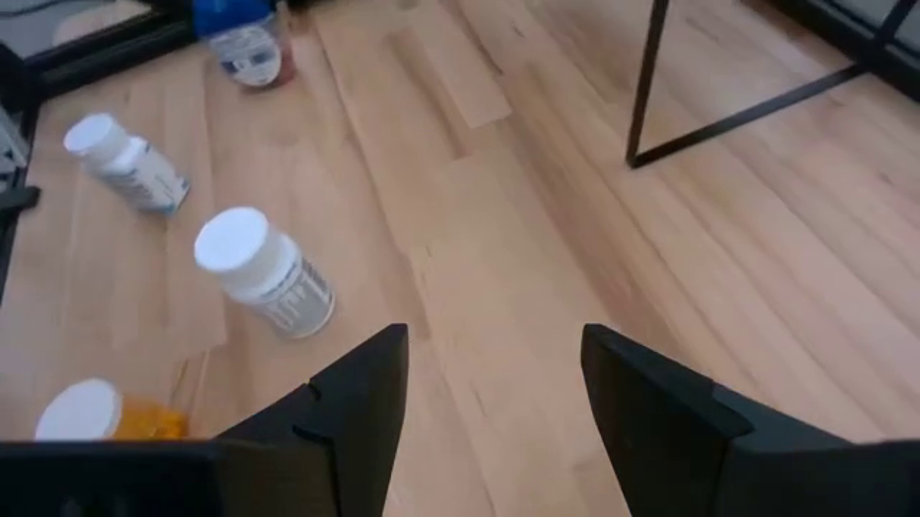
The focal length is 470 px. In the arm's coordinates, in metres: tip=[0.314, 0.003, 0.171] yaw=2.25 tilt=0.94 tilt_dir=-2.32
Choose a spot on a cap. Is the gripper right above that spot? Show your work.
Cap: pixel (81, 415)
Going straight down, the gripper lands at: (540, 467)
Gap right in the image: about -0.241 m
Gap up in the image: about 0.021 m
Image right, in the arm's axes = (cos(yaw), sin(yaw)) = (cos(2.25), sin(2.25)) = (-0.628, 0.778)
Image up, in the arm's axes = (-sin(yaw), cos(yaw)) = (-0.778, -0.628)
Move = gap right * image right + gap up * image up = -0.241 * (-0.628, 0.778) + 0.021 * (-0.778, -0.628) = (0.135, -0.201) m
Goal = tip + move = (0.314, 0.003) + (0.135, -0.201) = (0.449, -0.198) m
Distance to move = sqrt(0.135^2 + (-0.201)^2) = 0.242 m
Lined up (within 0.02 m)? 0.242 >= 0.02, so no
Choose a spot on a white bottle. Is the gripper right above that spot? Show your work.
White bottle: pixel (273, 280)
Going straight down, the gripper lands at: (540, 467)
Gap right in the image: about -0.142 m
Gap up in the image: about 0.094 m
Image right, in the arm's axes = (cos(yaw), sin(yaw)) = (cos(2.25), sin(2.25)) = (-0.628, 0.778)
Image up, in the arm's axes = (-sin(yaw), cos(yaw)) = (-0.778, -0.628)
Move = gap right * image right + gap up * image up = -0.142 * (-0.628, 0.778) + 0.094 * (-0.778, -0.628) = (0.016, -0.170) m
Goal = tip + move = (0.314, 0.003) + (0.016, -0.170) = (0.330, -0.167) m
Distance to move = sqrt(0.016^2 + (-0.170)^2) = 0.171 m
Lined up (within 0.02 m)? 0.171 >= 0.02, so no
